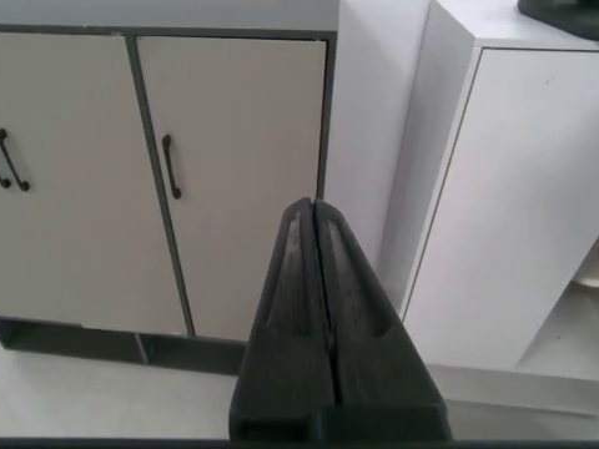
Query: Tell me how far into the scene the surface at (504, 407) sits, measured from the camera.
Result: ~36.5 in
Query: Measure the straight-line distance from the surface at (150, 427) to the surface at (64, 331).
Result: ~11.9 in
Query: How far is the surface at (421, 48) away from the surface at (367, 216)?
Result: ~14.6 in
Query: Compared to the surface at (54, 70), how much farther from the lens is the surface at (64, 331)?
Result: ~15.7 in
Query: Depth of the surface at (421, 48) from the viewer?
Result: ~28.9 in
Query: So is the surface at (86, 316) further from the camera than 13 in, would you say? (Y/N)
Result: Y
